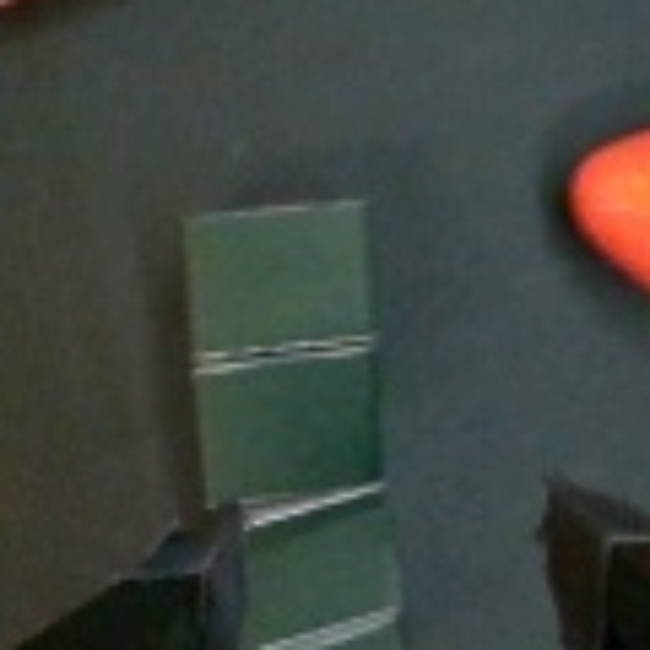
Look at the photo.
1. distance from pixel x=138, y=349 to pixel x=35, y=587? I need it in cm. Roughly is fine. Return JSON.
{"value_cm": 5}
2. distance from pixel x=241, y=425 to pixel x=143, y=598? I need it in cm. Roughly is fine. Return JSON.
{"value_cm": 5}
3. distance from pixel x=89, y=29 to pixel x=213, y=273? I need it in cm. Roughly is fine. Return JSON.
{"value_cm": 5}
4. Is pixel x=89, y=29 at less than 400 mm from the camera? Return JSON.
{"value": true}
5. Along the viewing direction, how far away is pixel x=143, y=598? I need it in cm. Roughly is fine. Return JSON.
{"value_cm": 11}
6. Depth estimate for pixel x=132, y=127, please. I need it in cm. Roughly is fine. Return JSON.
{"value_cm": 18}
